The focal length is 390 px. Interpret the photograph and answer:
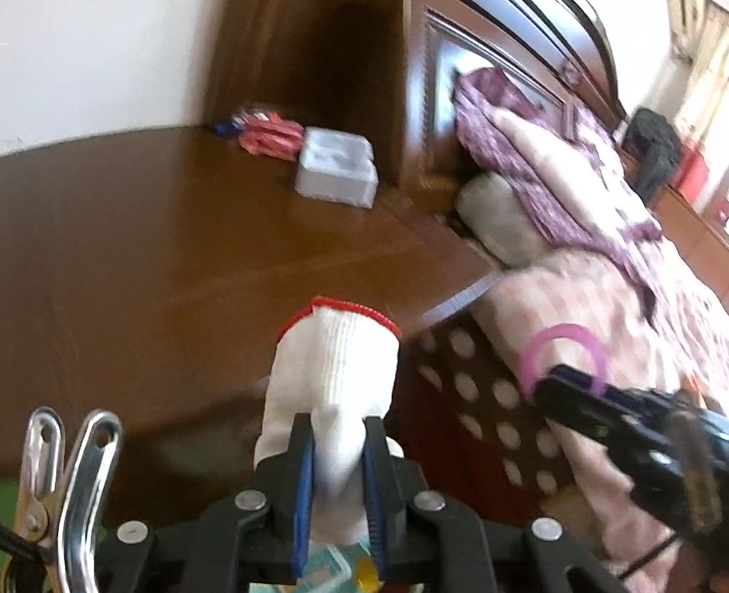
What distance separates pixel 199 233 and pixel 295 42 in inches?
13.68

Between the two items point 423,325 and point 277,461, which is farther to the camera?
point 423,325

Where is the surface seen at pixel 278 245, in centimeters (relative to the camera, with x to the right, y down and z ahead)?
(-6.6, -4.0, 29.1)

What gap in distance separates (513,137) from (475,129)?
0.214ft

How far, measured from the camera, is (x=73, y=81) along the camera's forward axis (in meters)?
0.293

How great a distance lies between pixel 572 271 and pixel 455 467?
292 mm

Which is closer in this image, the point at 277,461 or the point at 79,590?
the point at 79,590

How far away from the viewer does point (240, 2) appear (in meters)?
0.339

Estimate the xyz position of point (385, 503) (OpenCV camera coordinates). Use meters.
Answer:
(0.005, 0.047, 0.078)

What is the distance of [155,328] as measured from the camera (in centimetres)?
19.4

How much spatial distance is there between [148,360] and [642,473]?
0.232 m

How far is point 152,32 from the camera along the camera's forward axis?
0.322 m

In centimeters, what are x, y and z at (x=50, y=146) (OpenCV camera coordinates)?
(-35.4, -18.5, 30.8)

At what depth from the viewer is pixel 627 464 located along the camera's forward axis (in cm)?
11.2

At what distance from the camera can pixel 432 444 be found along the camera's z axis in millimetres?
483

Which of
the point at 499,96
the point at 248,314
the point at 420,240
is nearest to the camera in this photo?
the point at 248,314

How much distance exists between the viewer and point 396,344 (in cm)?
14.1

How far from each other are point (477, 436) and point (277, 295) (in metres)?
0.312

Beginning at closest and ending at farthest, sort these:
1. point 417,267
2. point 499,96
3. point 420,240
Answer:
point 417,267 → point 420,240 → point 499,96

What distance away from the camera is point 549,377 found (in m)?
0.158

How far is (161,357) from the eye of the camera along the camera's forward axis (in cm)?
18.2

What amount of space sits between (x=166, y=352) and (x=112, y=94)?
371 mm

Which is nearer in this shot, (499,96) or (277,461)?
(277,461)
